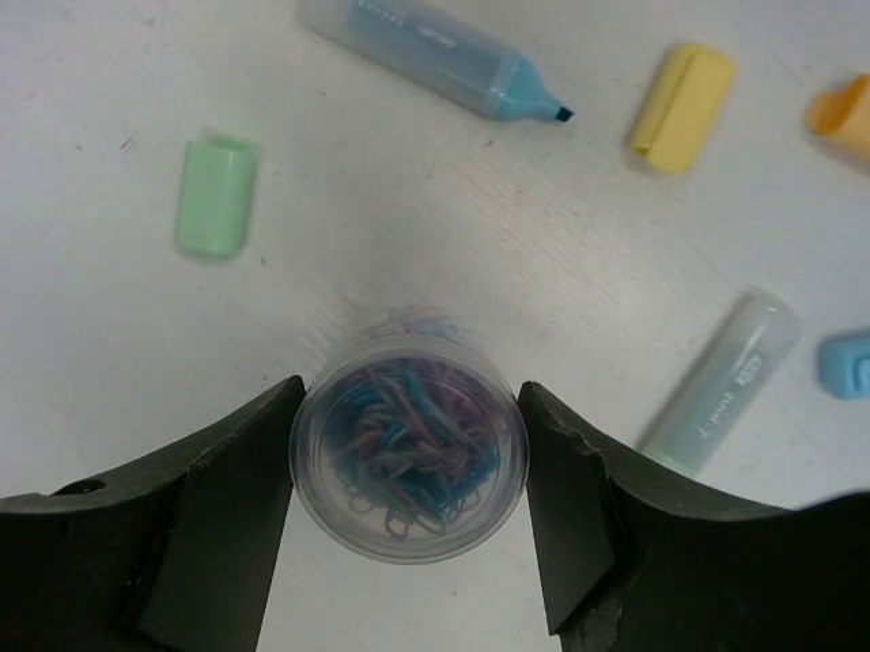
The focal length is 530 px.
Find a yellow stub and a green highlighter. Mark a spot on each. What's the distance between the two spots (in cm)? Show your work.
Yellow stub: pixel (689, 91), depth ≈ 18.3 cm
Green highlighter: pixel (219, 175), depth ≈ 18.8 cm
Gap in the image plane ≈ 16.8 cm
Depth gap = 18.8 - 18.3 = 0.5 cm
Total distance = sqrt(gap in the image plane^2 + depth gap^2) = sqrt(16.8^2 + 0.5^2) = 16.8 cm
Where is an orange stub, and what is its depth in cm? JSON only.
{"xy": [838, 116], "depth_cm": 18.8}
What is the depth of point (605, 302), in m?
0.214
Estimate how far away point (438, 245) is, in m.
0.209
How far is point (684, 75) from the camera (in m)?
0.183
